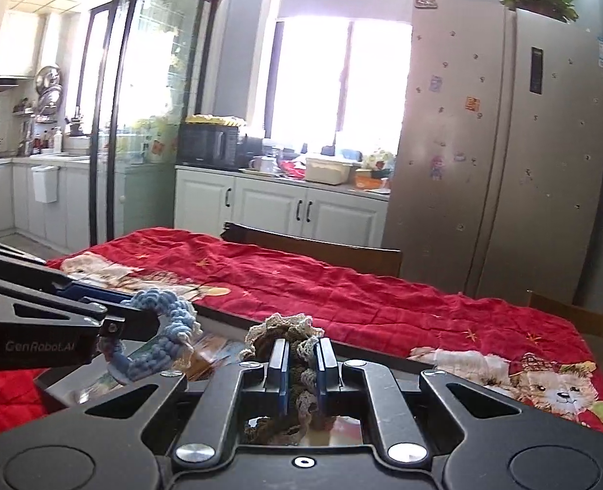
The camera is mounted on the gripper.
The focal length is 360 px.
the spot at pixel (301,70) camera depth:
2.3 m
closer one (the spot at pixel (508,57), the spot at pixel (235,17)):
the spot at pixel (508,57)
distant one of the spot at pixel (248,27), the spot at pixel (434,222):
the spot at pixel (248,27)
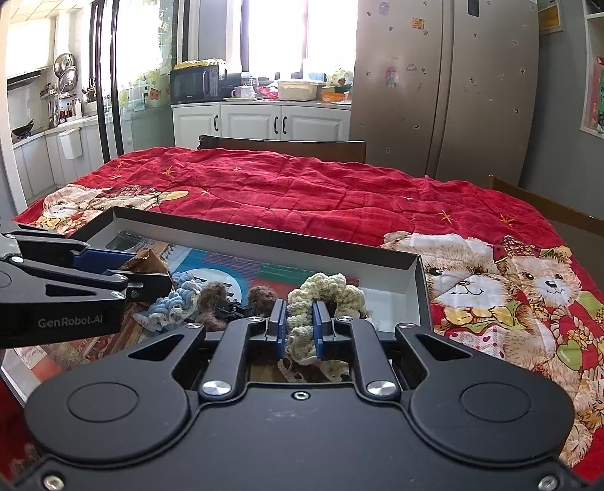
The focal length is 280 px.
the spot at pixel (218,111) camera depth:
1.7 m
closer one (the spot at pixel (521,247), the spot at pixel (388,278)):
the spot at pixel (388,278)
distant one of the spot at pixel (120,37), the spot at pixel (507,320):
the spot at pixel (120,37)
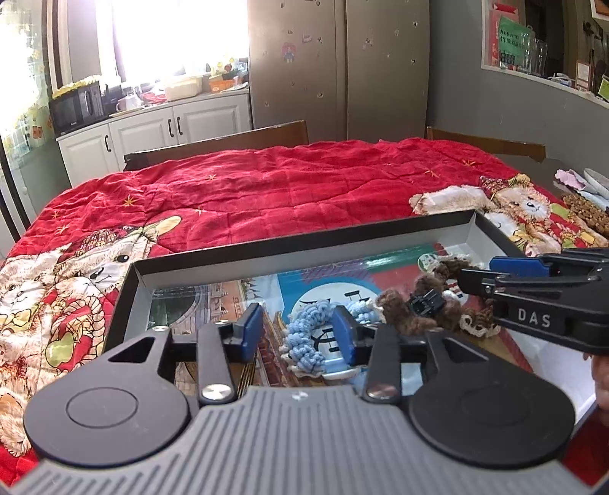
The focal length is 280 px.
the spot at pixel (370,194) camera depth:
0.4 m
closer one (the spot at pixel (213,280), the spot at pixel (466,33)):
the spot at pixel (213,280)
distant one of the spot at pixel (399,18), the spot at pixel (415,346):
the spot at pixel (399,18)
